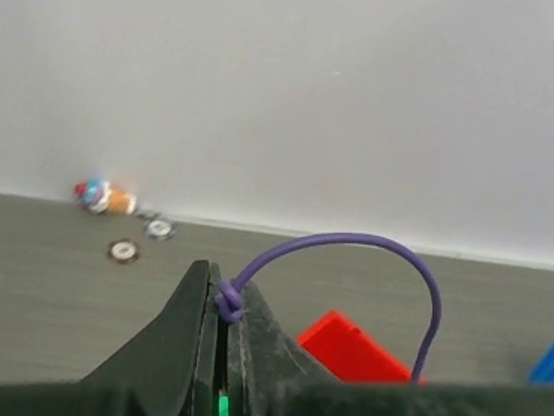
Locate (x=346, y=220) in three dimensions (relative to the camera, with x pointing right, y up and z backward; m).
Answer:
(0.092, -0.016, -0.892)

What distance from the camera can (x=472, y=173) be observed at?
0.856 metres

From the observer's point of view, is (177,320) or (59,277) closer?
(177,320)

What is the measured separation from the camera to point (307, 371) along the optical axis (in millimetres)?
90

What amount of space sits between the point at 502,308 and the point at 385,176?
9.08 inches

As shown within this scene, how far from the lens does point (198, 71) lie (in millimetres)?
735

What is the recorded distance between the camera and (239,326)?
0.107 metres

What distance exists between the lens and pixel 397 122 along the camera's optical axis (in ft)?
2.620

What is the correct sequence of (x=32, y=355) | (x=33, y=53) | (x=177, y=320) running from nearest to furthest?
(x=177, y=320) < (x=32, y=355) < (x=33, y=53)

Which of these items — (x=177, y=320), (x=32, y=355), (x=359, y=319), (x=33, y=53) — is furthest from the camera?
(x=359, y=319)

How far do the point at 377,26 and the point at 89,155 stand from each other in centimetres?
37.7

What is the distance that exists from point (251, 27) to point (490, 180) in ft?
1.247

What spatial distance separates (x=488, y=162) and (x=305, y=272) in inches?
10.75

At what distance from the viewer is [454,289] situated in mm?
870

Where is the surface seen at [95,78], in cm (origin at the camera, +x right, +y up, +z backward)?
(-20.9, 14.8, -73.2)

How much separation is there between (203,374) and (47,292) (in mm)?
674

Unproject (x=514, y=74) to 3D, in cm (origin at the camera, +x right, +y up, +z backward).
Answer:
(27.3, 15.4, -76.6)

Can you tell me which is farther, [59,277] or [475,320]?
[475,320]

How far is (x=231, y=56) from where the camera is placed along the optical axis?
0.727m

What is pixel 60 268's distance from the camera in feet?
2.433

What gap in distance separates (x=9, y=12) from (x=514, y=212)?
0.684m

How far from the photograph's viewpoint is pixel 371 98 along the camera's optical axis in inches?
30.46

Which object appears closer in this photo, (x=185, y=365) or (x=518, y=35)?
(x=185, y=365)
